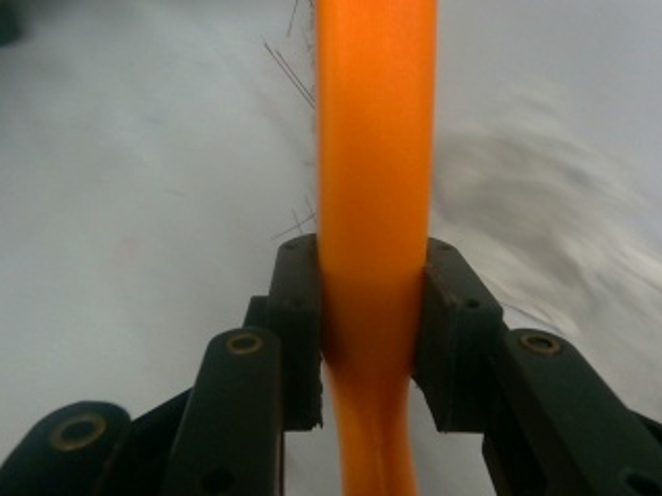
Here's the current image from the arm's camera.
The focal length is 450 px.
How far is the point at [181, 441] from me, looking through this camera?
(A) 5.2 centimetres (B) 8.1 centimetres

A

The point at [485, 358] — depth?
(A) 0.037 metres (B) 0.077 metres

B

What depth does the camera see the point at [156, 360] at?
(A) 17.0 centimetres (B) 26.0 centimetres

A

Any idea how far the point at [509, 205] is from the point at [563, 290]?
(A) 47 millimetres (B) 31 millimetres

B

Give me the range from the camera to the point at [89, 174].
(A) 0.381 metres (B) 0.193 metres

B

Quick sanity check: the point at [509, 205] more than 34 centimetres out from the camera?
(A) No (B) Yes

A

